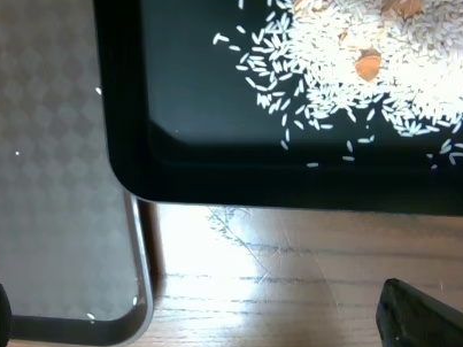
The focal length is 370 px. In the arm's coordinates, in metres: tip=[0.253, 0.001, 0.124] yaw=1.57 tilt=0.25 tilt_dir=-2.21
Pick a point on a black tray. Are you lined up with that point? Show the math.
Black tray: at (195, 151)
Spot straight below the gripper: (231, 178)
Gap right in the picture ~ -0.023 m
Gap up in the picture ~ 0.013 m
Picture right, in the arm's axes = (cos(yaw), sin(yaw)) = (cos(1.57), sin(1.57)) = (0.001, 1.000)
Picture up, in the arm's axes = (-sin(yaw), cos(yaw)) = (-1.000, 0.001)
Move = gap right * picture right + gap up * picture up = -0.023 * (0.001, 1.000) + 0.013 * (-1.000, 0.001) = (-0.013, -0.023) m
Target = tip + move = (0.253, 0.001) + (-0.013, -0.023) = (0.240, -0.022) m
Distance to move = sqrt((-0.013)**2 + (-0.023)**2) = 0.026 m
Lined up (within 0.02 m)? 0.026 >= 0.02, so no
